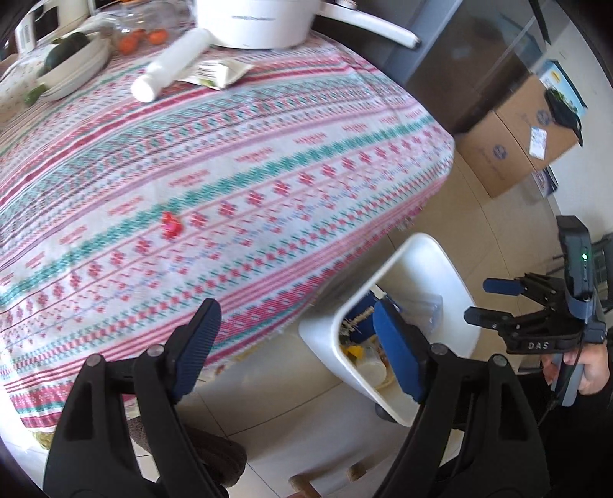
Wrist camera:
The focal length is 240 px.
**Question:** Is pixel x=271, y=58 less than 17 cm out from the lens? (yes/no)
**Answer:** no

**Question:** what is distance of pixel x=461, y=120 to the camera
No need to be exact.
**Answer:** 75 cm

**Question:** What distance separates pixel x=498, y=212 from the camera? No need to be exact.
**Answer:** 84 cm

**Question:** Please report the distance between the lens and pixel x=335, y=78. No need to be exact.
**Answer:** 32 cm

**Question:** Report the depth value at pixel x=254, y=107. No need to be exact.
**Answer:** 25 cm

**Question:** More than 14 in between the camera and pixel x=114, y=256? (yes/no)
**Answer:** no

